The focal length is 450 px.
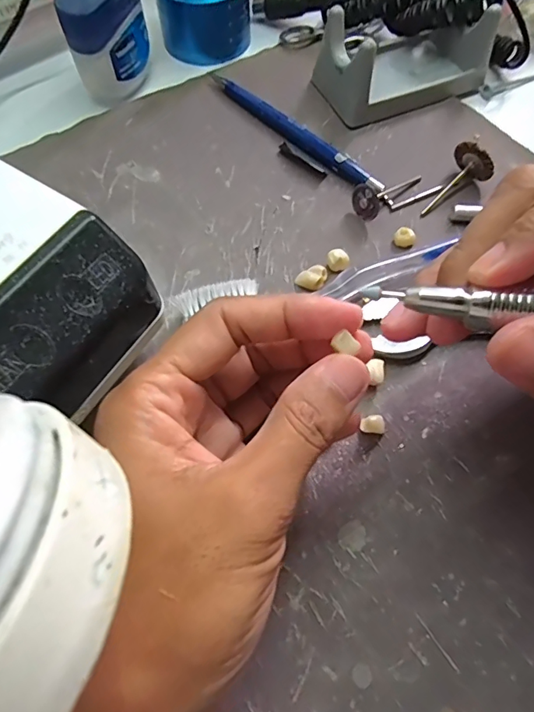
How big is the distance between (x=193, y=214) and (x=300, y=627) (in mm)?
197

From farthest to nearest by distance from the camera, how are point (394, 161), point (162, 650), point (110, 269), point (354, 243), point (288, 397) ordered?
point (394, 161), point (354, 243), point (110, 269), point (288, 397), point (162, 650)

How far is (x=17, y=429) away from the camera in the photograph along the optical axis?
0.205 ft

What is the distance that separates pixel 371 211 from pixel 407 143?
6.9 cm

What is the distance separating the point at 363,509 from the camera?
177mm

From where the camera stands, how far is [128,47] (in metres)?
0.258

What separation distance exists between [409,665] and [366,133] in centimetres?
26.5

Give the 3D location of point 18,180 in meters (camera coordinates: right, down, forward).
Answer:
(-0.089, -0.063, 0.162)

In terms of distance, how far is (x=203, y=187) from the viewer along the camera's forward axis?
0.818 feet

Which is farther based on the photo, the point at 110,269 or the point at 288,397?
the point at 110,269

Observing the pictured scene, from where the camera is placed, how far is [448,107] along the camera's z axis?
277 millimetres

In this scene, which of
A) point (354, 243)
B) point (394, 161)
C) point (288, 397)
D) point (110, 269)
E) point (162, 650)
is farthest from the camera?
point (394, 161)

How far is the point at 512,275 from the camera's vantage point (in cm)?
11.6

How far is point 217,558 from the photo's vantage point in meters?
0.105

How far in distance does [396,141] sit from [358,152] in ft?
0.079

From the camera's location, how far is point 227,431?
160 millimetres

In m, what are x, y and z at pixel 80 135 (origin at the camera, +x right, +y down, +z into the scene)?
(-0.110, -0.130, 0.267)

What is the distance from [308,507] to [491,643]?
7.7 cm

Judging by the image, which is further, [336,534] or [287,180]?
[287,180]

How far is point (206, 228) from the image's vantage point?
23.7 centimetres

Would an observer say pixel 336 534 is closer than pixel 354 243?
Yes

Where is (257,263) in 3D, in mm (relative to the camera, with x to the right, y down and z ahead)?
(-5, -46, 227)
